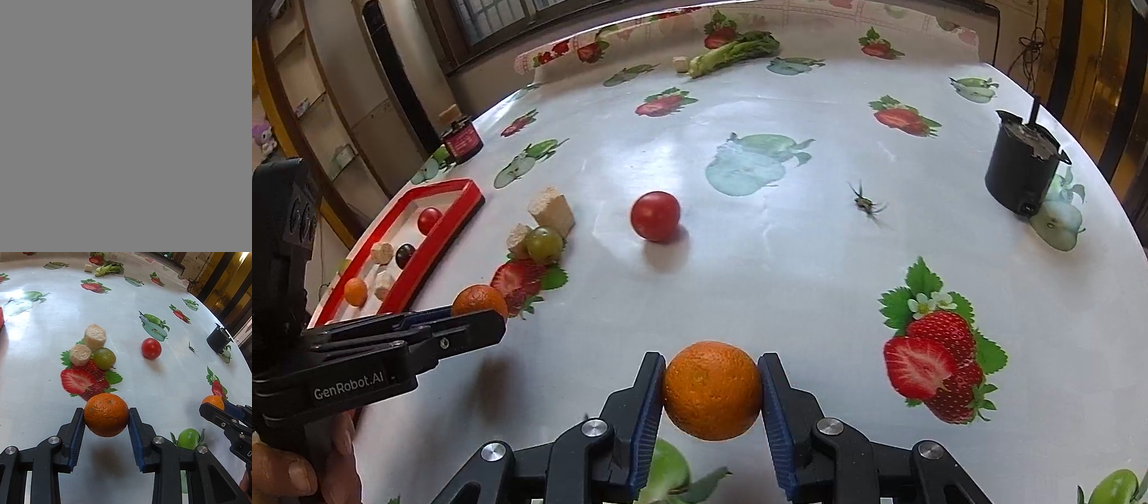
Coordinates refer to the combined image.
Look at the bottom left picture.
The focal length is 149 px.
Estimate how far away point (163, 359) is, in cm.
23.3
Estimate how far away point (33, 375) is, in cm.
15.5
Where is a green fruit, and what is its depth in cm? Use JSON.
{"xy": [105, 358], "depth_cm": 17.1}
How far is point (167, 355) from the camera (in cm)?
24.4
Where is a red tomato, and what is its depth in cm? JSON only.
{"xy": [151, 348], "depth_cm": 20.6}
